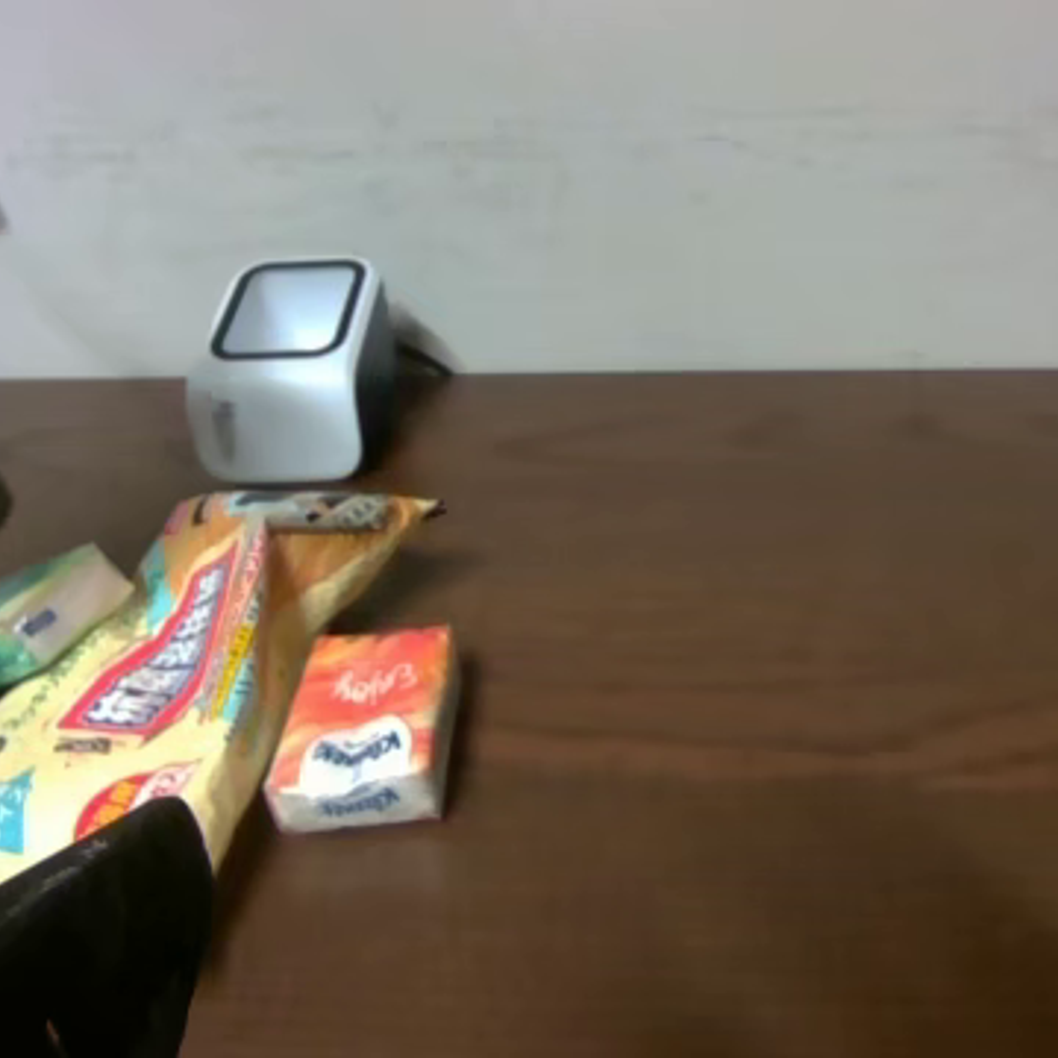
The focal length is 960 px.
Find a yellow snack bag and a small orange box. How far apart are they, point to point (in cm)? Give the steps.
Yellow snack bag: pixel (142, 721), depth ≈ 30.2 cm
Small orange box: pixel (360, 768), depth ≈ 29.0 cm
Difference across the image ≈ 7.4 cm
Depth difference = 30.2 − 29.0 = 1.2 cm
Total distance = √(difference across the image² + depth difference²) = √(7.4² + 1.2²) = 7.5 cm
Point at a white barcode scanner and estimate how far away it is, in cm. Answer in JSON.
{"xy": [292, 380], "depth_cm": 47.4}
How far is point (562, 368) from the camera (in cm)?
61.8
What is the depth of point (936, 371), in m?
0.594
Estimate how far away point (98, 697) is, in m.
0.314
